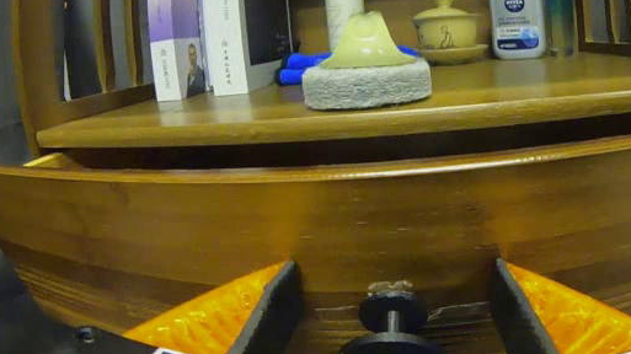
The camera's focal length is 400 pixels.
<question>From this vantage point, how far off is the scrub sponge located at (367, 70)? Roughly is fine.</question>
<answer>20 cm</answer>
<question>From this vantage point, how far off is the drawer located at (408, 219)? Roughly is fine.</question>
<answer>15 cm</answer>
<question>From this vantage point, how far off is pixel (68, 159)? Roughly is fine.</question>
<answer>25 cm</answer>
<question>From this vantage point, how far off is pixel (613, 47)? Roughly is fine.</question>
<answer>34 cm</answer>
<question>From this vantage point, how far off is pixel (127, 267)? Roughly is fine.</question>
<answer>19 cm</answer>
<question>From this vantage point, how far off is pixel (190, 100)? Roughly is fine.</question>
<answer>34 cm</answer>
